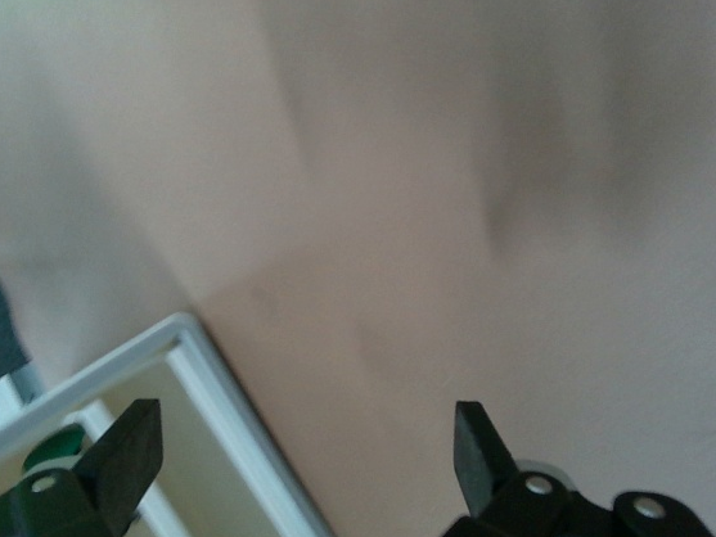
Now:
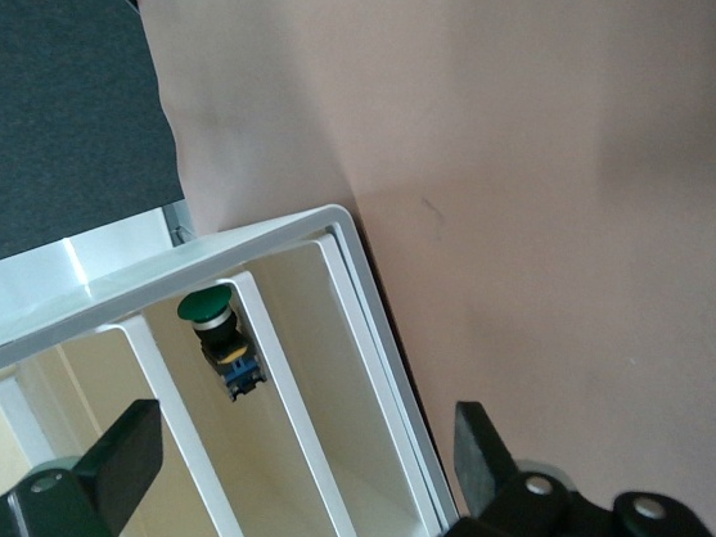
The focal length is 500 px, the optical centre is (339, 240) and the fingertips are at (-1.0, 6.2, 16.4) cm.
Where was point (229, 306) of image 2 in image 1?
[82, 446]
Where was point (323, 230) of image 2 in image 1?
[172, 341]
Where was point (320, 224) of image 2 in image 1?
[168, 334]
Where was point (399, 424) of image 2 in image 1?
[281, 505]
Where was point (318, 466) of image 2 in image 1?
out of view
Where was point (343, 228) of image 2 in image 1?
[191, 332]
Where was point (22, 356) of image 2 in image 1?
out of view
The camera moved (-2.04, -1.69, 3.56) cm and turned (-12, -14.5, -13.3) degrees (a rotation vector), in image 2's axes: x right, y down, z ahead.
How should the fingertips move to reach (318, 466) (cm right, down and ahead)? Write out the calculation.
Match in image 1: out of view, so can't triangulate
Depth ≈ 32.4 cm
Right of the camera ≈ -1.4 cm
Down from the camera ≈ 14.8 cm
Offset = (right, down, depth) - fingertips = (-1.4, 14.8, 32.4) - (-1.0, 6.2, 16.4) = (-0.4, 8.6, 16.0) cm
Between the fingers? no
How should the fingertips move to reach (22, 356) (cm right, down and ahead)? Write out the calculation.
Match in image 1: out of view, so can't triangulate
Depth ≈ 24.7 cm
Right of the camera ≈ -15.9 cm
Down from the camera ≈ 5.8 cm
Offset = (right, down, depth) - fingertips = (-15.9, 5.8, 24.7) - (-1.0, 6.2, 16.4) = (-14.9, -0.4, 8.3) cm
Between the fingers? no
